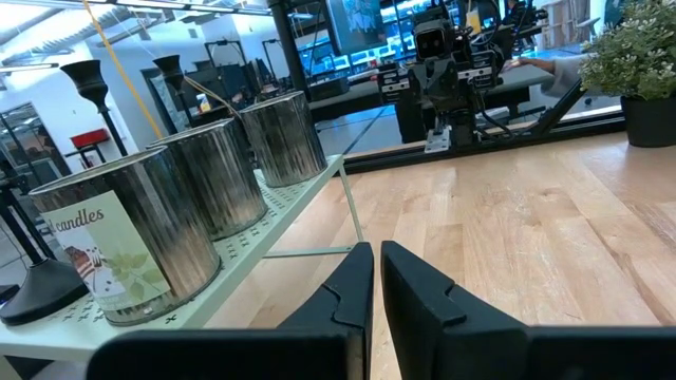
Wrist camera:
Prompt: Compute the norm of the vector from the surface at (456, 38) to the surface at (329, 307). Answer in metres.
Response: approximately 0.625 meters

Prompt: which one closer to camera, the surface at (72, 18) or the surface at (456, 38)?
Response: the surface at (456, 38)

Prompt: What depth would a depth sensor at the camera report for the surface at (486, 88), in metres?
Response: approximately 0.531 meters

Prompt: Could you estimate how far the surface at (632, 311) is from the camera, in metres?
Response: approximately 0.272 meters

